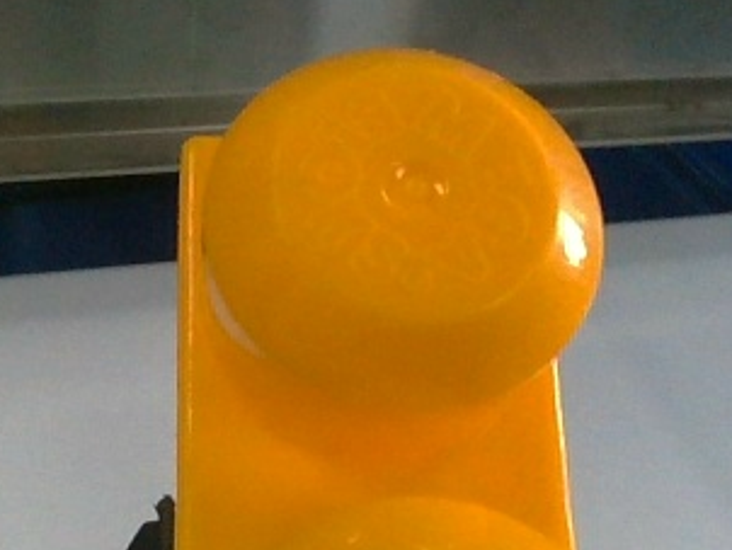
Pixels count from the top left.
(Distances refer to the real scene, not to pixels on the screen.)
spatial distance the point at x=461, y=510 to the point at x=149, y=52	0.30 metres.
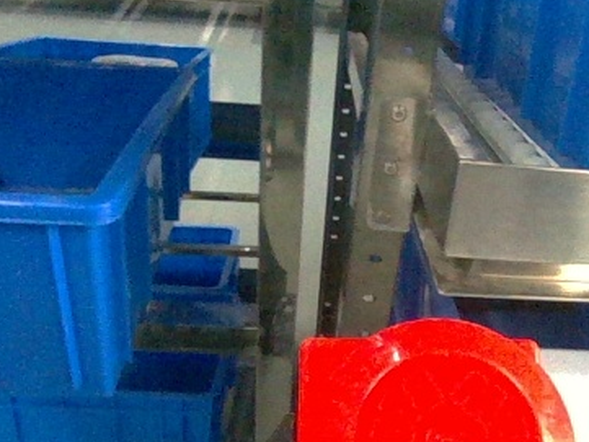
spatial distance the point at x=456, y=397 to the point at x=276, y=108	0.48 metres.
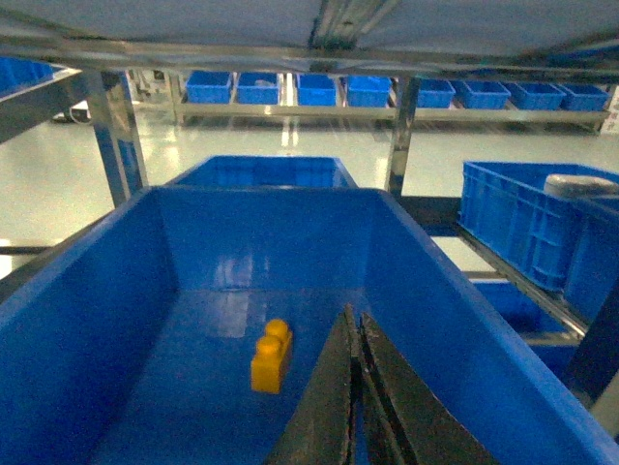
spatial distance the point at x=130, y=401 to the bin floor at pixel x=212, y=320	0.16 metres.
